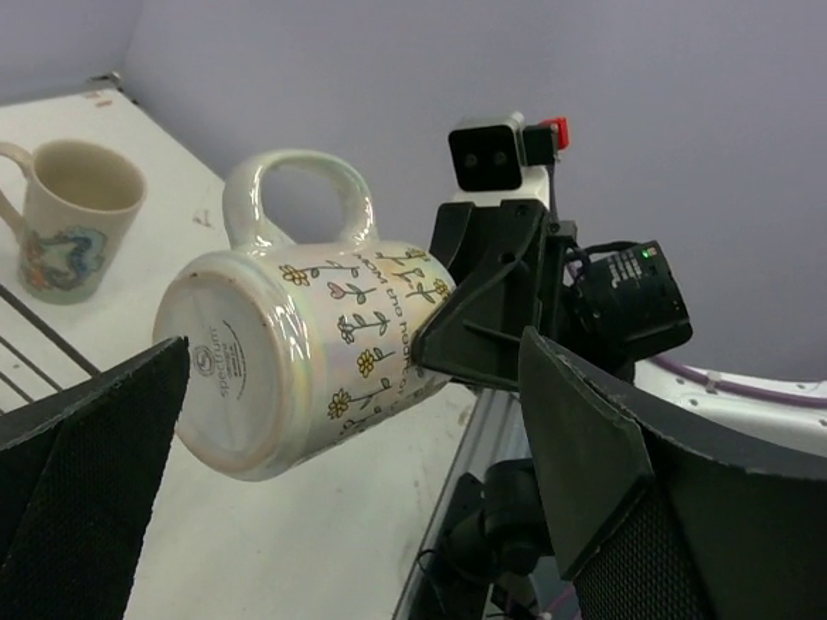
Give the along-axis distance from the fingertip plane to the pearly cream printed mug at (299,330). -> 1.2 inches.
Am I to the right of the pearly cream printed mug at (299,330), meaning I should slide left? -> Yes.
